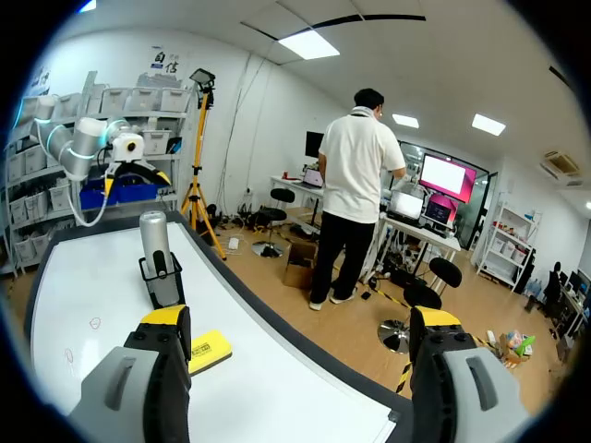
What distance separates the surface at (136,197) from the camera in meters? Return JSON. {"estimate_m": 1.32}
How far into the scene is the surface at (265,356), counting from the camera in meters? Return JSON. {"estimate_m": 0.27}
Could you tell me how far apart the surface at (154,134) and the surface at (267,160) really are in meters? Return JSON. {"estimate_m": 2.03}
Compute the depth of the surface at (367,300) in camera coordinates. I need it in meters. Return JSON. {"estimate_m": 1.66}
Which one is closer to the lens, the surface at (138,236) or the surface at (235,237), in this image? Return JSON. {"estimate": "surface at (138,236)"}
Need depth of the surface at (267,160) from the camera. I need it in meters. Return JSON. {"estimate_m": 3.12}
